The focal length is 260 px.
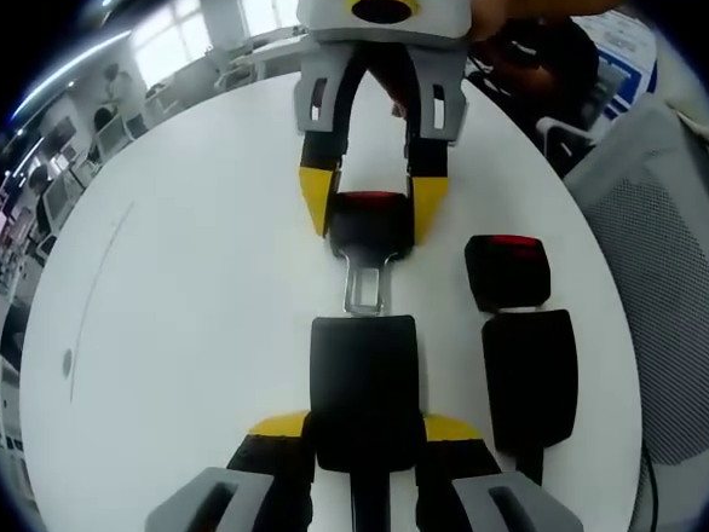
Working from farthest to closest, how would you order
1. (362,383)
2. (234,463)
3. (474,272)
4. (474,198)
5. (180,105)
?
1. (180,105)
2. (474,198)
3. (474,272)
4. (362,383)
5. (234,463)

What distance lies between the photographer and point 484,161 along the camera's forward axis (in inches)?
8.94

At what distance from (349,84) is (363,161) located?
0.109 m

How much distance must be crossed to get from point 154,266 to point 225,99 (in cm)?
46.0

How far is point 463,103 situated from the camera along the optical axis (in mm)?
115

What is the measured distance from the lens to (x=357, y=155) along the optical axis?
0.237 m

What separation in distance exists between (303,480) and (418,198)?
148mm

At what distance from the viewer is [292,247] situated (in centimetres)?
18.5

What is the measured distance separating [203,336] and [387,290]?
0.431 feet

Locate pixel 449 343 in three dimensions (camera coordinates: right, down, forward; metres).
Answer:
(0.056, 0.045, 0.139)

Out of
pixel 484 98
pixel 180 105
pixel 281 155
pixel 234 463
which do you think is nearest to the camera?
pixel 234 463

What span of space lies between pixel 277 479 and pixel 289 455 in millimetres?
14

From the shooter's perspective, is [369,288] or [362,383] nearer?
[362,383]

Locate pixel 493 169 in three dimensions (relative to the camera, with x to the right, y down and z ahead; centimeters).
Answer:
(13.8, -10.1, 22.0)

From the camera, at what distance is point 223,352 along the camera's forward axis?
146mm

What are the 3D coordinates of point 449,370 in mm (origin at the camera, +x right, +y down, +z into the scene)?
(54, 59, 130)

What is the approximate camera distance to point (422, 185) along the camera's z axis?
0.465ft

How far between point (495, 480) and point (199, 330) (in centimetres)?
18.8

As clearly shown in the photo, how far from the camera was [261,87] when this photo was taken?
0.433 metres

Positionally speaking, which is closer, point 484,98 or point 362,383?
point 362,383

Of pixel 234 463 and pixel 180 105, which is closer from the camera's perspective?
pixel 234 463

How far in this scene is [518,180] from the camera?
0.211 meters

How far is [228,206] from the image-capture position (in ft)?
0.720
